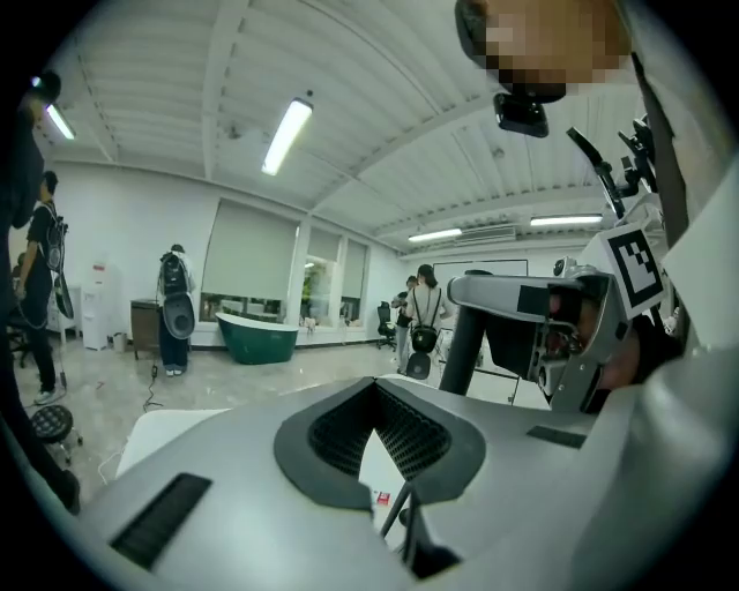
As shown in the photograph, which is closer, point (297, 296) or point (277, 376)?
point (277, 376)

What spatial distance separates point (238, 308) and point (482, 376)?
173.49 inches

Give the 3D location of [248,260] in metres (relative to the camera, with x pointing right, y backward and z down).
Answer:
(-2.163, -2.715, -0.574)

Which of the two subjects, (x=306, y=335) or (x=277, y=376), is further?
(x=306, y=335)

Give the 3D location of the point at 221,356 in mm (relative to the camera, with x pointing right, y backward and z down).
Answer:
(-2298, -2113, 982)

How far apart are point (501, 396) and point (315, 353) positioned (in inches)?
123.75

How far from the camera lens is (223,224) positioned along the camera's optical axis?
7.688ft

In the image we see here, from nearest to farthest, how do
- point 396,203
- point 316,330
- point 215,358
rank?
point 215,358
point 396,203
point 316,330

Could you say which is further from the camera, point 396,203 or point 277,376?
point 396,203

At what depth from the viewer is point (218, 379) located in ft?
5.073

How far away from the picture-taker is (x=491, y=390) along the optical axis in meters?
2.028

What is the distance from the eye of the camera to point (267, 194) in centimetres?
253.9

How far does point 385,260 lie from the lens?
16.152ft

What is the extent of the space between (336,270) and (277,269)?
1.311 m

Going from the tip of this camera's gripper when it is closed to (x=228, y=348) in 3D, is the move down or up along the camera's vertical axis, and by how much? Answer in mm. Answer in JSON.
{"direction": "down", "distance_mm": 751}

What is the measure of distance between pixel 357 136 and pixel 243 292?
2.963m

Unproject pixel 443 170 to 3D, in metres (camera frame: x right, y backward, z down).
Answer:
(0.973, -1.935, -1.624)

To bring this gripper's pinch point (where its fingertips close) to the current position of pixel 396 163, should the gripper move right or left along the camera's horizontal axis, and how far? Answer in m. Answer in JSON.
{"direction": "right", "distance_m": 0.334}

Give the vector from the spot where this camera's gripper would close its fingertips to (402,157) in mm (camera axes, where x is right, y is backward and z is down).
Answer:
(391, -1735, -1744)

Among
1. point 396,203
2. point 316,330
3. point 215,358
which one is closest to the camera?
point 215,358

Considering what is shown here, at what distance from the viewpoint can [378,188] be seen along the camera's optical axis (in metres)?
2.581

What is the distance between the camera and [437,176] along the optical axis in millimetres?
2082

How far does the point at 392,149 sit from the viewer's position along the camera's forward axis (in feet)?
5.310

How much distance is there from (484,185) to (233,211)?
13.331ft

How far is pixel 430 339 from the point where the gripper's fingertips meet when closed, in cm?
167.7

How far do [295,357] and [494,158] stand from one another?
13.529 feet

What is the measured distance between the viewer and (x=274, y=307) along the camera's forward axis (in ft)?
10.187
